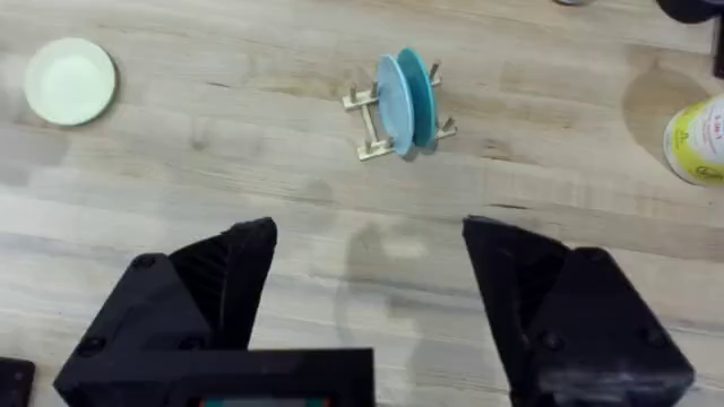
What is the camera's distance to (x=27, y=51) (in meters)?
0.54

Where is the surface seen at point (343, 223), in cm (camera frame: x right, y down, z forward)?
(-3.0, 3.3, 52.3)

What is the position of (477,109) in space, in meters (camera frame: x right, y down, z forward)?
(0.144, -0.115, 0.538)

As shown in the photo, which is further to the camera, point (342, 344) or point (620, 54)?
point (620, 54)

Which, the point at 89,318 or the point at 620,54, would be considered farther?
the point at 620,54

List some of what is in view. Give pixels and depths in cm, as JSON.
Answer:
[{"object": "small wooden dish rack", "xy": [368, 126], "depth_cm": 52.5}, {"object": "pale cream-yellow plate", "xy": [71, 79], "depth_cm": 53.5}, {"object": "yellow-and-white container", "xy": [696, 139], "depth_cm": 47.9}]

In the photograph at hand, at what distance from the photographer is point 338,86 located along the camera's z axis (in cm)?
53.9

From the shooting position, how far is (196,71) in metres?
0.54

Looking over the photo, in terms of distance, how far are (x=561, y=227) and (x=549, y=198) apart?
40 millimetres

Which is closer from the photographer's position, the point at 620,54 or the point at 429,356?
the point at 429,356

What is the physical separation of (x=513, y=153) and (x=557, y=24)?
18.6 centimetres

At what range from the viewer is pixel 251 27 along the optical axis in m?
0.55

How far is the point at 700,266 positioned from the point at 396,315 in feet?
1.28

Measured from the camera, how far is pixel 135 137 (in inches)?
20.93

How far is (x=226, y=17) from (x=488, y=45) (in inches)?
13.66

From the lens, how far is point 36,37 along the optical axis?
543 millimetres

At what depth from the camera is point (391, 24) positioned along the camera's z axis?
21.54 inches

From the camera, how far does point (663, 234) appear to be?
0.53 m
